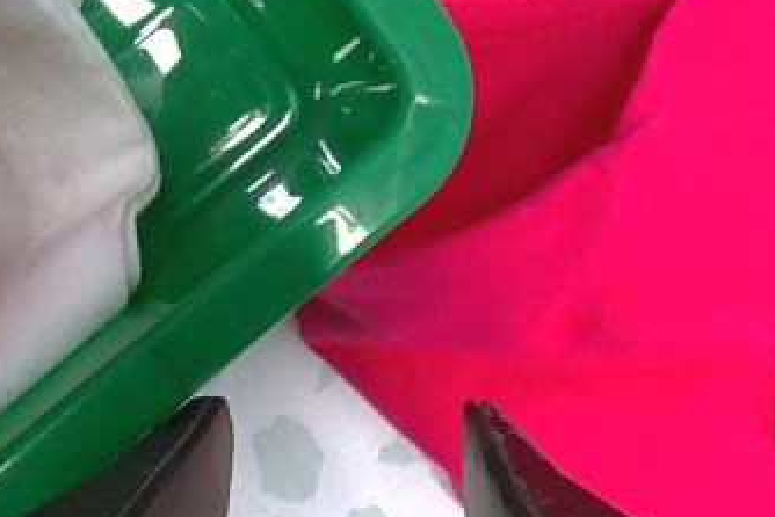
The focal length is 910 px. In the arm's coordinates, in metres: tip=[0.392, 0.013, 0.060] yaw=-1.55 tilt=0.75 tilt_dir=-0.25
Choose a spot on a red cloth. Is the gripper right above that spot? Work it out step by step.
Red cloth: pixel (766, 244)
Spot straight below the gripper: (297, 359)
Error right in the image ≈ 0.114 m
Error up in the image ≈ 0.024 m
Image right, in the arm's axes = (cos(yaw), sin(yaw)) = (cos(-1.55), sin(-1.55)) = (0.021, -1.000)
Image up, in the arm's axes = (-sin(yaw), cos(yaw)) = (1.000, 0.021)
Move = error right · image right + error up · image up = 0.114 · (0.021, -1.000) + 0.024 · (1.000, 0.021) = (0.026, -0.113) m
New position = tip + move = (0.392, 0.013) + (0.026, -0.113) = (0.418, -0.100) m
Length of the move = √(0.026² + (-0.113)²) = 0.116 m
Lined up (within 0.02 m)? 0.116 ≥ 0.02, so no
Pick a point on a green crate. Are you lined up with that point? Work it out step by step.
Green crate: pixel (288, 56)
Spot straight below the gripper: (297, 359)
Error right in the image ≈ -0.004 m
Error up in the image ≈ 0.061 m
Image right, in the arm's axes = (cos(yaw), sin(yaw)) = (cos(-1.55), sin(-1.55)) = (0.021, -1.000)
Image up, in the arm's axes = (-sin(yaw), cos(yaw)) = (1.000, 0.021)
Move = error right · image right + error up · image up = -0.004 · (0.021, -1.000) + 0.061 · (1.000, 0.021) = (0.061, 0.005) m
New position = tip + move = (0.392, 0.013) + (0.061, 0.005) = (0.453, 0.018) m
Length of the move = √(0.061² + 0.005²) = 0.061 m
Lined up (within 0.02 m)? 0.061 ≥ 0.02, so no
